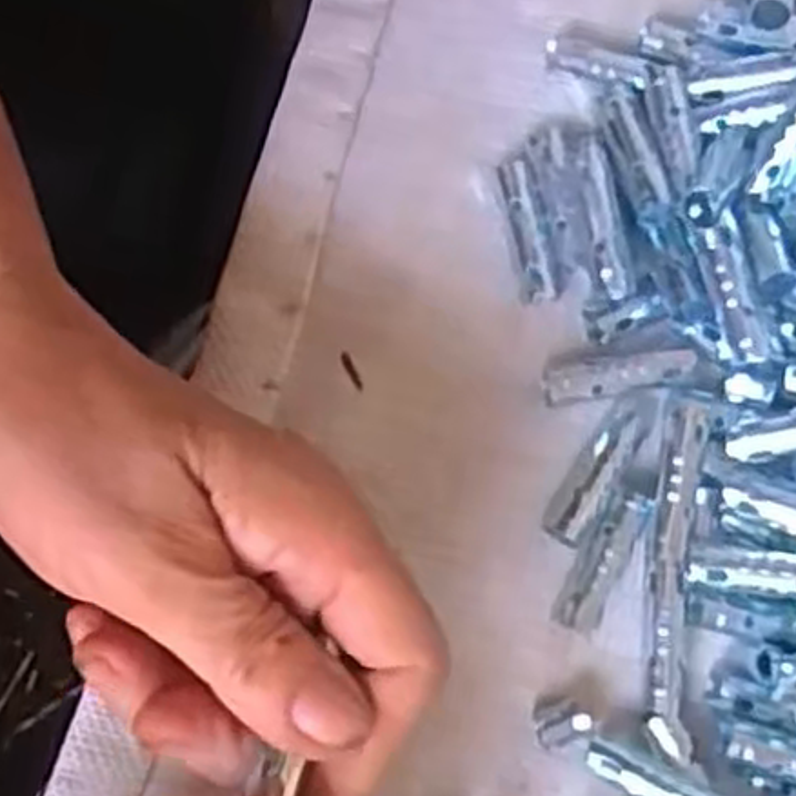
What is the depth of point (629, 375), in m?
0.314
